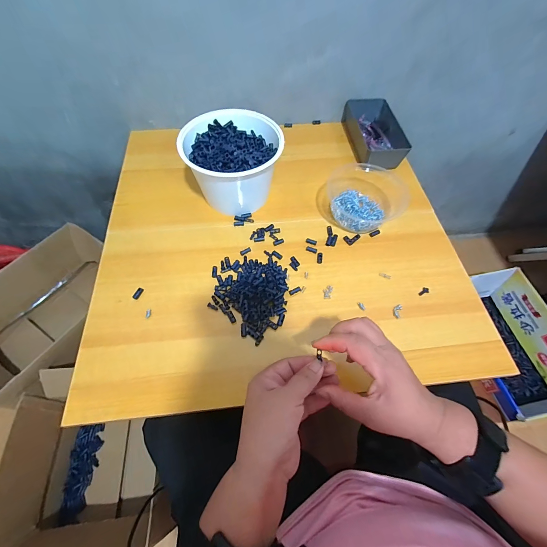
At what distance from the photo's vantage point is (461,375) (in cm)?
39.8

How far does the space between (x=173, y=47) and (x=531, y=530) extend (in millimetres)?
807

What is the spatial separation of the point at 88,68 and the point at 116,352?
1.762ft

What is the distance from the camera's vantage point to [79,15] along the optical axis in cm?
48.1

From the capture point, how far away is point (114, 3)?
47.1 cm

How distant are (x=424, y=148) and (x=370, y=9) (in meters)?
0.393

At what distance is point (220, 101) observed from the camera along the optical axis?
616mm

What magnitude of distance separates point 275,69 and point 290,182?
0.746 ft

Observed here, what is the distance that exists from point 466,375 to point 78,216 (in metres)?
0.995

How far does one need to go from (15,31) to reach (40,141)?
21.1 centimetres

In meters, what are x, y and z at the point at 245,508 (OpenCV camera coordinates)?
(-0.022, 0.185, 0.228)

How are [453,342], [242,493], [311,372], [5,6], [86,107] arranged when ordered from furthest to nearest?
1. [86,107]
2. [5,6]
3. [453,342]
4. [311,372]
5. [242,493]

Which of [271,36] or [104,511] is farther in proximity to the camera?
[104,511]

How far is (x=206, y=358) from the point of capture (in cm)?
39.4

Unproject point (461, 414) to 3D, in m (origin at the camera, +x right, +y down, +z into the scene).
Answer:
(0.181, 0.136, 0.277)

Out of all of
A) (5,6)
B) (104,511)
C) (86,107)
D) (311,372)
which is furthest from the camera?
(104,511)

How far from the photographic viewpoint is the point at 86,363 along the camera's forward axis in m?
0.376

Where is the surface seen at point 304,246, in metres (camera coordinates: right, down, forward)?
(0.054, -0.045, 0.493)

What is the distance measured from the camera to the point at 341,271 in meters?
0.472

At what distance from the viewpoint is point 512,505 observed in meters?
0.255

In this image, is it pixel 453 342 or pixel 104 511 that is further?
pixel 104 511

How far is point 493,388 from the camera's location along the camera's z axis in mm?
730

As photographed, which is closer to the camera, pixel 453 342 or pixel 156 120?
pixel 453 342
